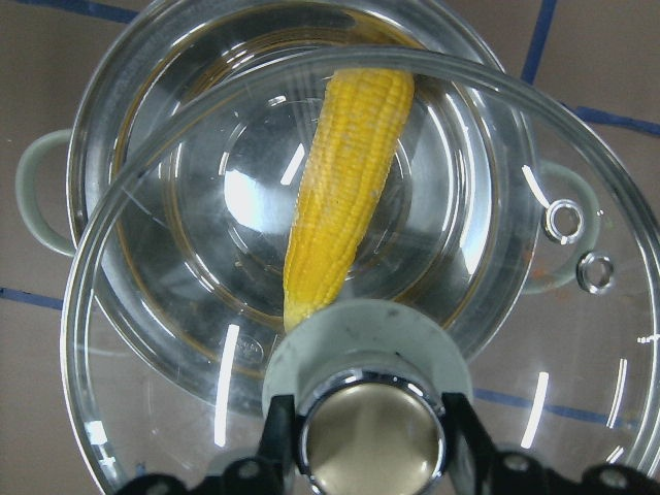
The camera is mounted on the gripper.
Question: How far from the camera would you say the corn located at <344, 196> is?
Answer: 27.6 centimetres.

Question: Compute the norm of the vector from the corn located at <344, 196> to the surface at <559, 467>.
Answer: 33.2 centimetres.

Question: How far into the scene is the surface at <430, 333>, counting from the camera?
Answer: 15.6 centimetres.

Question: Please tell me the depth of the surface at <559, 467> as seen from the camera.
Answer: 42.4 centimetres.

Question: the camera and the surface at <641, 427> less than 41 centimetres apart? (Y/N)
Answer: Y.

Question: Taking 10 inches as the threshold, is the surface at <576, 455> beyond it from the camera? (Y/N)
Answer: Y.

